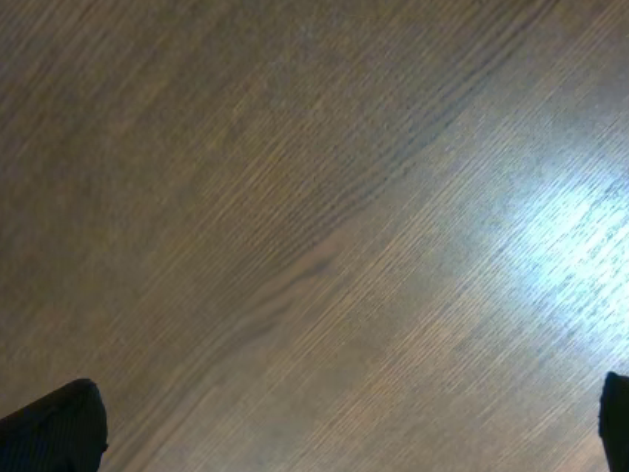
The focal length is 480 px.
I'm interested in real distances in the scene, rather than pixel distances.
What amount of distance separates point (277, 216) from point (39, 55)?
153mm

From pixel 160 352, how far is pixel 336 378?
0.355 ft

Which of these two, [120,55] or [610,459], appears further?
[120,55]

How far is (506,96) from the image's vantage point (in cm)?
27.1

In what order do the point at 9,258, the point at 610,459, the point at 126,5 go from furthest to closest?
the point at 9,258 → the point at 126,5 → the point at 610,459

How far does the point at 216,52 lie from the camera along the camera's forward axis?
0.857 feet

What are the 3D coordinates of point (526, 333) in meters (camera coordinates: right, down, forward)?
(0.135, 0.062, 0.299)

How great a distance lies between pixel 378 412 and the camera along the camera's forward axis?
1.003 ft

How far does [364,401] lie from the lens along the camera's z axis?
0.997ft

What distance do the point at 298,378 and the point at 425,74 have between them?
0.196 m

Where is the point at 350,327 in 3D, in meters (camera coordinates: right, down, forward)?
(0.022, 0.056, 0.294)

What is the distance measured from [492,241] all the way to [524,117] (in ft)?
0.246

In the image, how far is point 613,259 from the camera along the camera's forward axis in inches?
11.49

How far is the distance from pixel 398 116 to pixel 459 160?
0.044 metres

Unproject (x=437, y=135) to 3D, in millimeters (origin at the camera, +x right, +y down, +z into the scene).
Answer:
(71, -58, 273)

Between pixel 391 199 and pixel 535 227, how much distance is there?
0.297 feet

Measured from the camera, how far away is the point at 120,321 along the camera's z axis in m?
0.288

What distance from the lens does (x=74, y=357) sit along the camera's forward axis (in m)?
0.291

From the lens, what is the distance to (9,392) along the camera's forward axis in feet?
0.965

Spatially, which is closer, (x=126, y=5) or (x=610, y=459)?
(x=610, y=459)

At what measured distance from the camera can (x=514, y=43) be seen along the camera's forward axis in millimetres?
265

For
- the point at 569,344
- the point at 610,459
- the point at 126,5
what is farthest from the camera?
the point at 569,344

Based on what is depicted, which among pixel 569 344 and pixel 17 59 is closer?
pixel 17 59
